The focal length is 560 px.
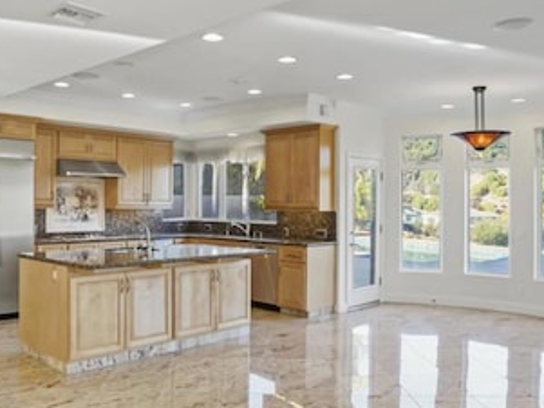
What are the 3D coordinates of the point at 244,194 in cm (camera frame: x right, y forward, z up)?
(-43, 838, 15)

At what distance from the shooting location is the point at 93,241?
7256mm

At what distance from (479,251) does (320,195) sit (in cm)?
248

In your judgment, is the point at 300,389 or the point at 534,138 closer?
the point at 300,389

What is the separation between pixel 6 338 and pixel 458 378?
4.20 metres

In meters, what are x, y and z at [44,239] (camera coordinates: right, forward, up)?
(-2.96, 6.98, -0.46)

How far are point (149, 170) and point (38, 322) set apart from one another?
376cm

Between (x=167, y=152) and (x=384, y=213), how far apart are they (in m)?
3.29

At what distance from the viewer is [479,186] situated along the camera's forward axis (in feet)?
26.3

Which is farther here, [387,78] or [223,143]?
[223,143]

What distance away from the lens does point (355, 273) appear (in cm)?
762

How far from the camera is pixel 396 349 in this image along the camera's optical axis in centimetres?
562

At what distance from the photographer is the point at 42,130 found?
22.5ft

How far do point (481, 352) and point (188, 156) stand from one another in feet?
16.9

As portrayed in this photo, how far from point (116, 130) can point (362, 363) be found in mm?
4563

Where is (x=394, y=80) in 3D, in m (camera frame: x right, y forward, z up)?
(1.22, 5.92, 1.27)

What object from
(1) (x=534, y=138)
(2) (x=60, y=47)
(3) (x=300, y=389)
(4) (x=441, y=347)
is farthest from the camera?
(1) (x=534, y=138)

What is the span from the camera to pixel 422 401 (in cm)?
419

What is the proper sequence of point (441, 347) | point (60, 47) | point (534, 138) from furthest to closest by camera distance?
point (534, 138)
point (441, 347)
point (60, 47)

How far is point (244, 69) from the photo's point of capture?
17.5ft

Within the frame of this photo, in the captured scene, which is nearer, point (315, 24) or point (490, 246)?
point (315, 24)

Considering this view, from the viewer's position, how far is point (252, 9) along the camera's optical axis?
9.75ft

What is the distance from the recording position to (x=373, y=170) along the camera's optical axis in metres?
7.96
